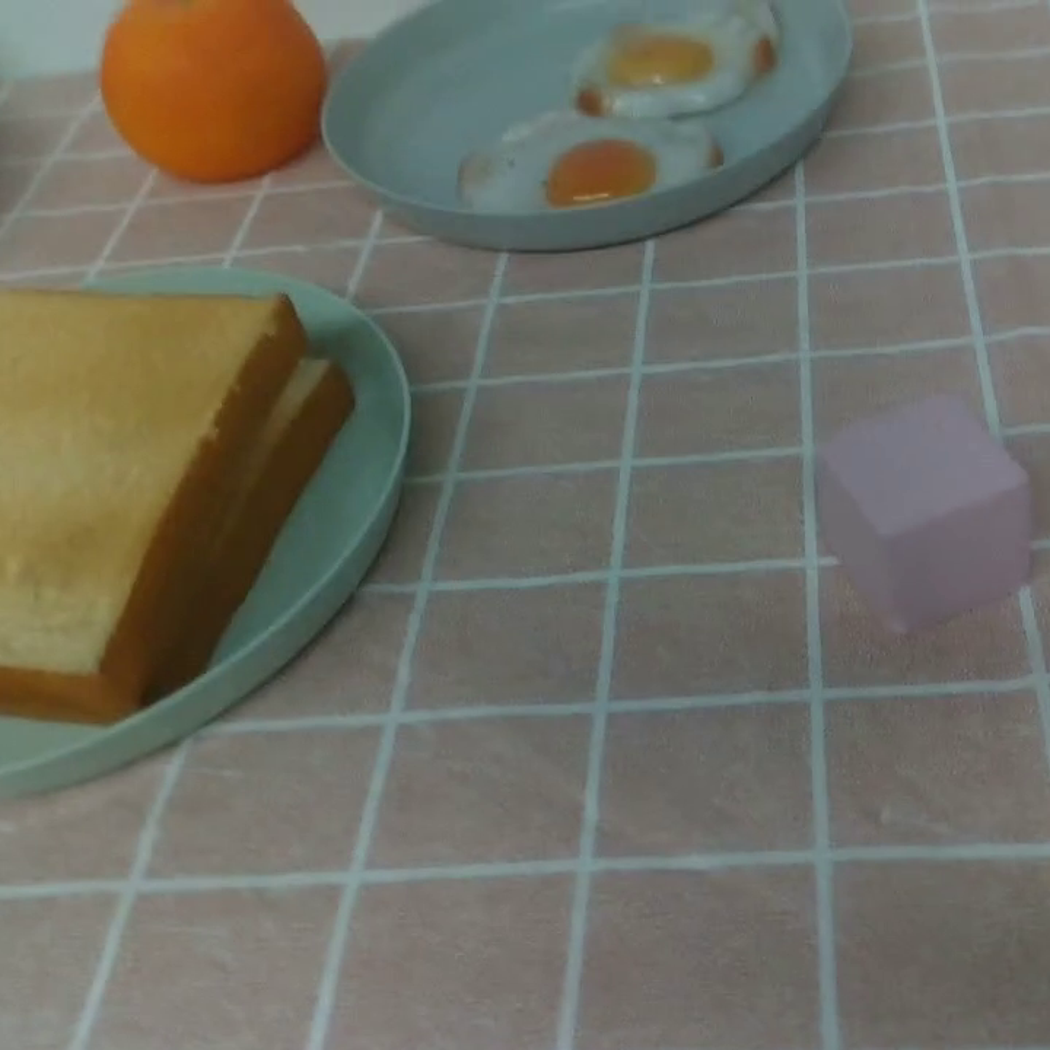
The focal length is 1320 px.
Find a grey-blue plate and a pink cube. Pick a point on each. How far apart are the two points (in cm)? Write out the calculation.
Grey-blue plate: pixel (467, 67), depth ≈ 51.4 cm
Pink cube: pixel (920, 486), depth ≈ 27.8 cm
Gap across the image ≈ 22.0 cm
Depth gap = 51.4 - 27.8 = 23.6 cm
Total distance = √(gap across the image² + depth gap²) = √(22.0² + 23.6²) = 32.3 cm
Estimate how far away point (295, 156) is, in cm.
48.9
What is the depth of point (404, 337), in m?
0.402
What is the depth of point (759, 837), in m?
0.264
